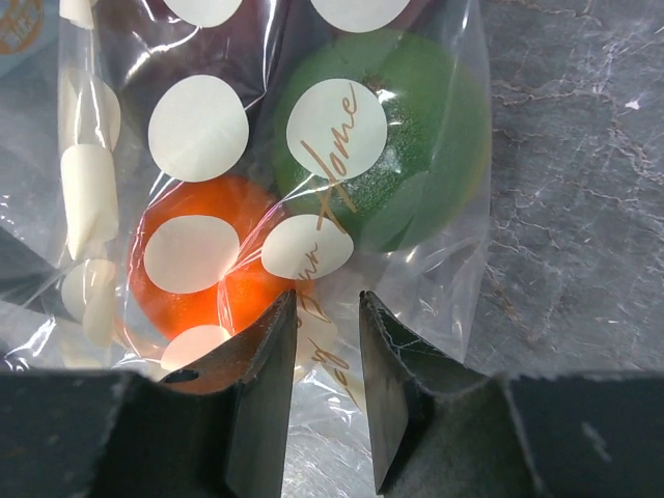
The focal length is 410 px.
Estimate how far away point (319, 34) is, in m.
0.102
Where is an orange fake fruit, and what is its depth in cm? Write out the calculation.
Position in the image: (197, 272)
Endpoints: (129, 268), (259, 251)
Apparent size = sqrt((259 - 129)**2 + (268 - 251)**2) = 131 px
Real size ~ 4.1 cm
Distance = focal length * real size / apparent size = 410 * 4.1 / 131 = 12.8 cm
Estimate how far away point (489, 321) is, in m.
0.174
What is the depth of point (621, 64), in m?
0.145
